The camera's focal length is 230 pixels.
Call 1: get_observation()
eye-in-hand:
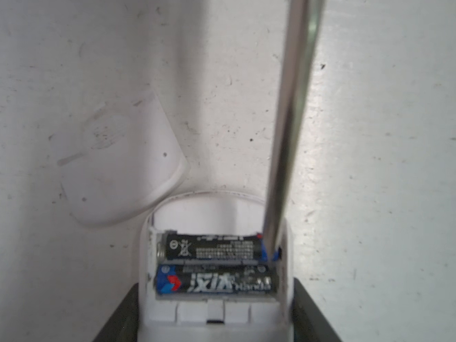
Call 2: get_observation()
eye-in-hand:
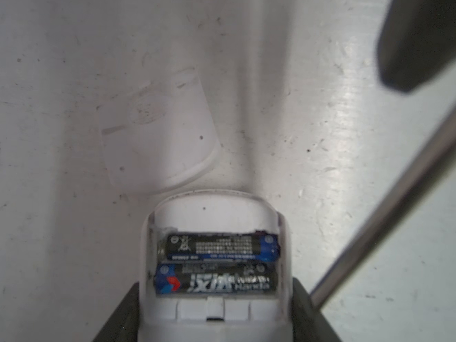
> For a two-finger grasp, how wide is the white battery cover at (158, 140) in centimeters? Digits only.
5.2
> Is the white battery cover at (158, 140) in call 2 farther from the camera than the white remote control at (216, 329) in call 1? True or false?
true
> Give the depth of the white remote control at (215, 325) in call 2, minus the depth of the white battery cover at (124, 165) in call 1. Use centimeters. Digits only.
-2.5
